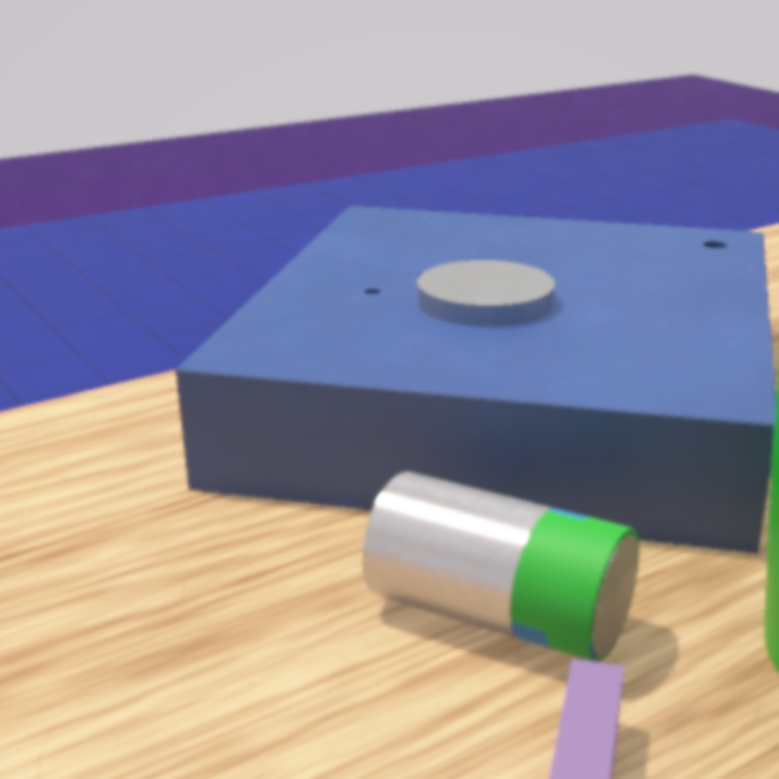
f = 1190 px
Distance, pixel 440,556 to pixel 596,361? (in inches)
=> 3.8 inches
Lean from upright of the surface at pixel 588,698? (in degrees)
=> 90 deg
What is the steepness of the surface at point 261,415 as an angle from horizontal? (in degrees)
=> 90 deg
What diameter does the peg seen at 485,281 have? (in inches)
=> 1.8 inches
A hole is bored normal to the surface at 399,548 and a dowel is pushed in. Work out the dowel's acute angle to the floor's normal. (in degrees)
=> 66 deg
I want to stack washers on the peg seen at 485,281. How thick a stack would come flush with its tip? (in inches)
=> 0.3 inches
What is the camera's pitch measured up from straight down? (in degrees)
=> 66 deg
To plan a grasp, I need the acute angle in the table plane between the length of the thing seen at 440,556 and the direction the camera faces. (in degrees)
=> 59 deg
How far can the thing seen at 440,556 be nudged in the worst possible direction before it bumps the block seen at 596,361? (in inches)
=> 0.9 inches
